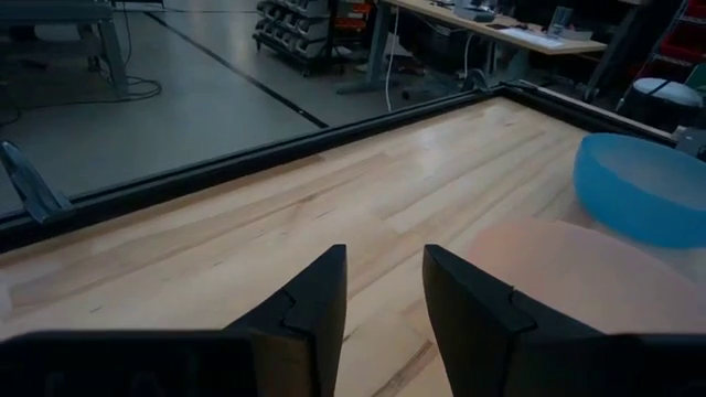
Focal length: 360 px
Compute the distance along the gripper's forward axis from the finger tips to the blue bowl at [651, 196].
0.201 m
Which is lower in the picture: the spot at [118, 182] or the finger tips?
the finger tips
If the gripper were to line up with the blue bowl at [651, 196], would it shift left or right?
right
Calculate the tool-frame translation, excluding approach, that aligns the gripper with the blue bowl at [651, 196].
right: 0.252 m; down: 0.047 m
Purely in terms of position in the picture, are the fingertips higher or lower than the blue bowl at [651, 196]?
lower
